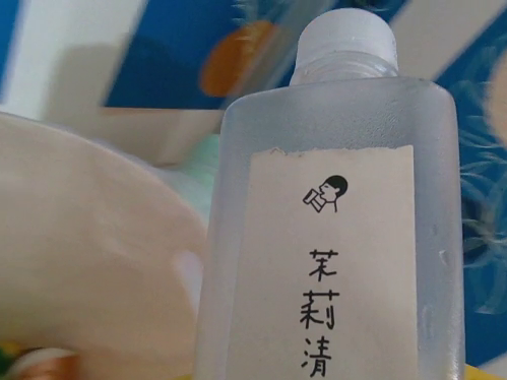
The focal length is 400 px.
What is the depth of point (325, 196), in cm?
7.3
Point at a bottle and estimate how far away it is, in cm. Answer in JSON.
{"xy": [329, 363], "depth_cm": 6.4}
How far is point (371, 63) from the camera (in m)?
0.089
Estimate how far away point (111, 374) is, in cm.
39.0
